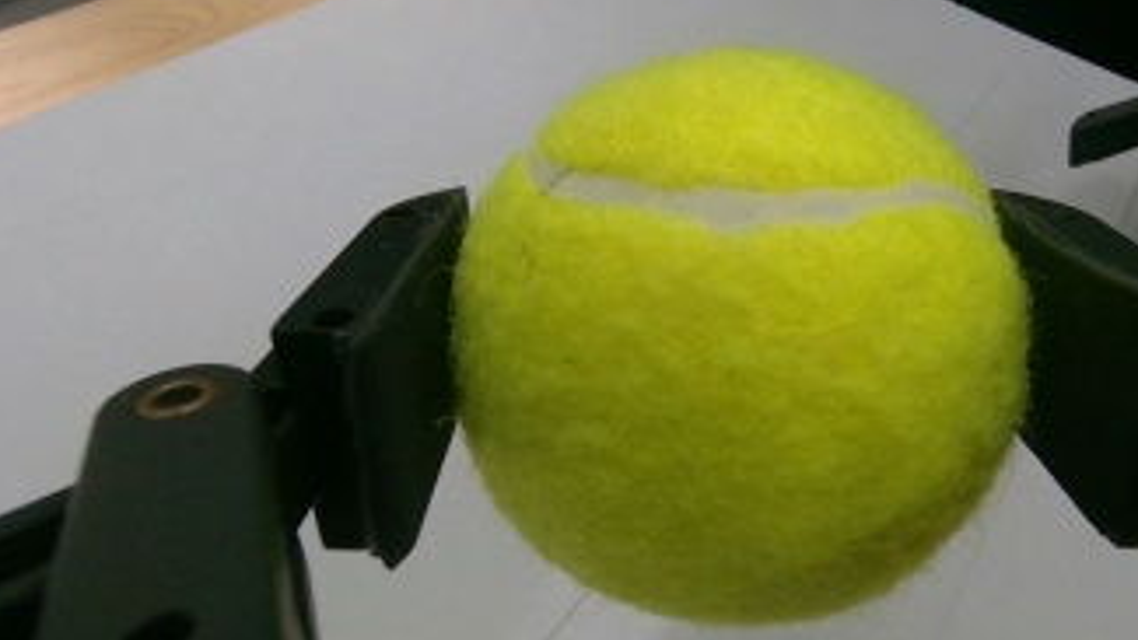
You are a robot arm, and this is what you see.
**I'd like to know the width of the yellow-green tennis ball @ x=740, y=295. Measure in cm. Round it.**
6

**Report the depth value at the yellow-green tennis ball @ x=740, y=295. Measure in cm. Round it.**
6

